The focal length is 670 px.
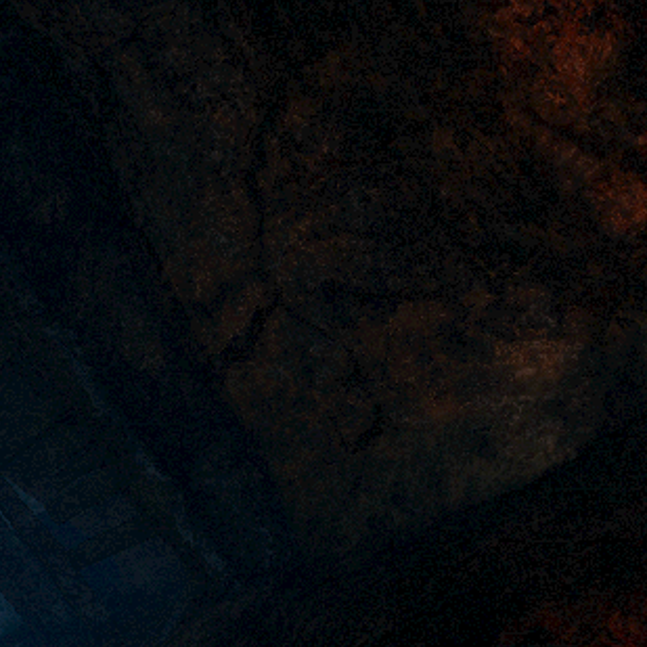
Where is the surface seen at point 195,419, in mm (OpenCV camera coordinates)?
(-1071, 876, 6055)

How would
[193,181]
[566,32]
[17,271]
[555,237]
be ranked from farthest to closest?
[17,271] > [193,181] > [555,237] > [566,32]

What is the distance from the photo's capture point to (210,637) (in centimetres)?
515

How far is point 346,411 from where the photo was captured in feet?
15.9

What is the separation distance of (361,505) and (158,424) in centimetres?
195

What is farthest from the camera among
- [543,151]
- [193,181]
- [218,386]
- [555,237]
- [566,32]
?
[218,386]

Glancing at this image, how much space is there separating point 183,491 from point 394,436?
232 centimetres

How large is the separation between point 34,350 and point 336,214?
2817 mm

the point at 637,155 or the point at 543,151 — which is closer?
the point at 637,155

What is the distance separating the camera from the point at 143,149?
508cm

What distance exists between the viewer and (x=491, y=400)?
439cm

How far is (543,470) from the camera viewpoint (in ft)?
14.3

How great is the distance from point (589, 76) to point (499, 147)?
60 cm

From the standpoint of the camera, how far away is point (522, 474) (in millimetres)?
4395

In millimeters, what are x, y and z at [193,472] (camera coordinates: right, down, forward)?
(-1114, 1349, 6088)

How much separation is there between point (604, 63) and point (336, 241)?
1.99 metres

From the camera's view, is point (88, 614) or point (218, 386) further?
point (88, 614)

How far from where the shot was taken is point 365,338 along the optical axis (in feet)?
15.6

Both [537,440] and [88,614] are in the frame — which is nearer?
[537,440]

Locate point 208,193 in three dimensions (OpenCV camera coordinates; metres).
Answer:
(-0.73, -0.83, 4.93)

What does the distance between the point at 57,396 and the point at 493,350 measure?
405 cm

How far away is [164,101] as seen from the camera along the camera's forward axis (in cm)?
478

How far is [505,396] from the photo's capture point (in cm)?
434
